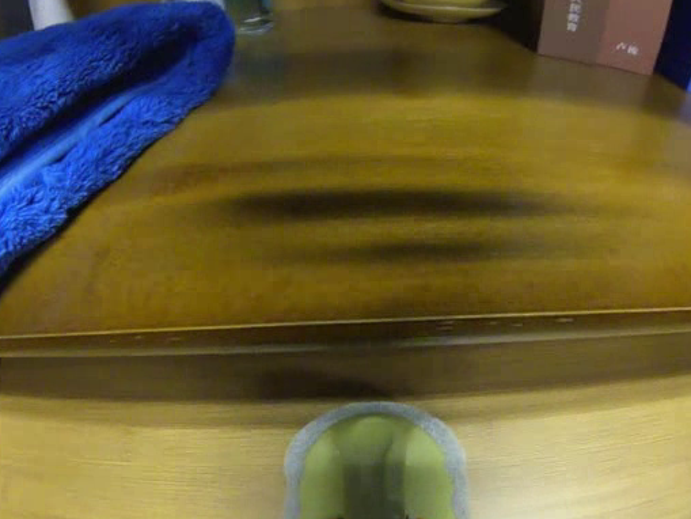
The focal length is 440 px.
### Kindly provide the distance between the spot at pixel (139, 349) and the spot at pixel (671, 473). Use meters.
0.208 meters

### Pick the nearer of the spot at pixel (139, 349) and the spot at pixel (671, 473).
the spot at pixel (139, 349)

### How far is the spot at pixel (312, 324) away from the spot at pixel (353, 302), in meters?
0.010 meters

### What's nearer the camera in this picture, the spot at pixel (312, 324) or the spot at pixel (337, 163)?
the spot at pixel (312, 324)

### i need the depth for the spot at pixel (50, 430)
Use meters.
0.170 meters

